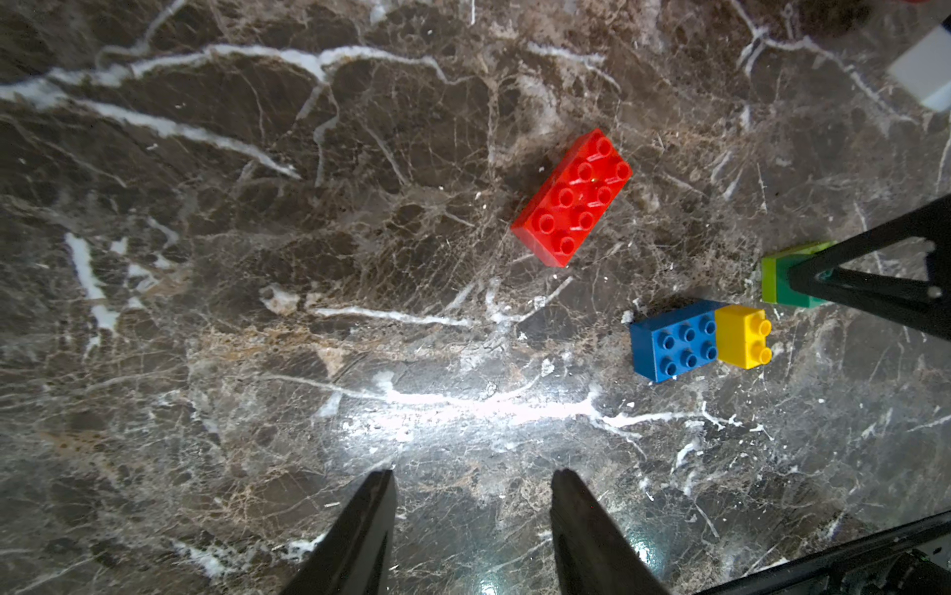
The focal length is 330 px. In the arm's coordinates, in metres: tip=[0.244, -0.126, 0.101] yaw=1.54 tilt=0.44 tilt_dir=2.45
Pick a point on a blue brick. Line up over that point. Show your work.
Blue brick: pixel (669, 344)
Where the gripper would land: (424, 374)
Offset right in the picture: about 0.146 m
Offset up in the picture: about 0.010 m
Picture right, in the arm's axes = (cos(yaw), sin(yaw)) = (cos(1.54), sin(1.54)) = (0.031, 1.000)
Picture up, in the arm's axes = (-sin(yaw), cos(yaw)) = (-1.000, 0.031)
Move = offset right * picture right + offset up * picture up = 0.146 * (0.031, 1.000) + 0.010 * (-1.000, 0.031) = (-0.005, 0.146) m
Target = tip + move = (0.244, -0.126) + (-0.005, 0.146) = (0.239, 0.020) m
Length of the move = sqrt((-0.005)^2 + 0.146^2) = 0.146 m
Lined up to begin with (within 0.02 m)? 0.146 >= 0.02, so no
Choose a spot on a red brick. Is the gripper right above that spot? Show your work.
Red brick: pixel (570, 198)
Where the gripper would land: (424, 374)
Offset right in the picture: about 0.073 m
Offset up in the picture: about 0.088 m
Picture right, in the arm's axes = (cos(yaw), sin(yaw)) = (cos(1.54), sin(1.54)) = (0.031, 1.000)
Picture up, in the arm's axes = (-sin(yaw), cos(yaw)) = (-1.000, 0.031)
Move = offset right * picture right + offset up * picture up = 0.073 * (0.031, 1.000) + 0.088 * (-1.000, 0.031) = (-0.086, 0.076) m
Target = tip + move = (0.244, -0.126) + (-0.086, 0.076) = (0.158, -0.050) m
Length of the move = sqrt((-0.086)^2 + 0.076^2) = 0.115 m
Lined up (within 0.02 m)? 0.115 >= 0.02, so no
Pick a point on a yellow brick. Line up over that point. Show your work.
Yellow brick: pixel (741, 335)
Where the gripper would land: (424, 374)
Offset right in the picture: about 0.184 m
Offset up in the picture: about 0.017 m
Picture right, in the arm's axes = (cos(yaw), sin(yaw)) = (cos(1.54), sin(1.54)) = (0.031, 1.000)
Picture up, in the arm's axes = (-sin(yaw), cos(yaw)) = (-1.000, 0.031)
Move = offset right * picture right + offset up * picture up = 0.184 * (0.031, 1.000) + 0.017 * (-1.000, 0.031) = (-0.011, 0.185) m
Target = tip + move = (0.244, -0.126) + (-0.011, 0.185) = (0.233, 0.059) m
Length of the move = sqrt((-0.011)^2 + 0.185^2) = 0.185 m
Lined up to begin with (within 0.02 m)? 0.185 >= 0.02, so no
